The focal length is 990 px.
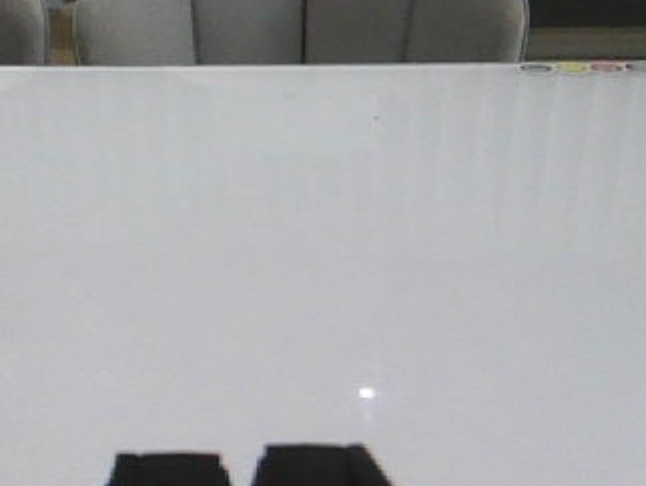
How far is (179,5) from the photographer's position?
1127mm

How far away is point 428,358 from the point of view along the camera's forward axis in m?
0.469

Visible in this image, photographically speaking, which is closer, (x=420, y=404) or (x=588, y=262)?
(x=420, y=404)

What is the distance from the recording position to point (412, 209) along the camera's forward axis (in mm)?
614

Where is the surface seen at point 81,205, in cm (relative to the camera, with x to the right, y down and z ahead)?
(-15.2, -2.4, 61.3)

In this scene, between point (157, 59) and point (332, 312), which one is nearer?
point (332, 312)

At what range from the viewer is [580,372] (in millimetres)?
463

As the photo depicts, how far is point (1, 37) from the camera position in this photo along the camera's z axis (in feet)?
3.515

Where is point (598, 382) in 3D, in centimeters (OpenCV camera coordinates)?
(12.2, 6.2, 45.7)

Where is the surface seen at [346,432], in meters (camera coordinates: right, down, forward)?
(0.009, 0.080, 0.417)

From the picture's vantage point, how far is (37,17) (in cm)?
105.2

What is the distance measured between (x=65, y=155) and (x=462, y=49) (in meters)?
0.516

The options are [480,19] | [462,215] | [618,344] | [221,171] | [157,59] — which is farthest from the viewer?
[157,59]

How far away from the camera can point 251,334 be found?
0.483 metres

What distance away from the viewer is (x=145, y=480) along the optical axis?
0.380ft

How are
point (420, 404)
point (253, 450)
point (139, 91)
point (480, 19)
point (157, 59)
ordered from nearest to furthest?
point (253, 450), point (420, 404), point (139, 91), point (480, 19), point (157, 59)

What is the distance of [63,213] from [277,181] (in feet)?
0.465

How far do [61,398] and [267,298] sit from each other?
12.8 centimetres

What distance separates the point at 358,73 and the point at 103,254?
1.199 feet

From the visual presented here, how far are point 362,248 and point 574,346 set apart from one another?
13.6cm

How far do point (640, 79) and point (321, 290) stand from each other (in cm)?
42.3

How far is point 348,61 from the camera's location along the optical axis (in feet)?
3.790

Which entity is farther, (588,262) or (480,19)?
(480,19)
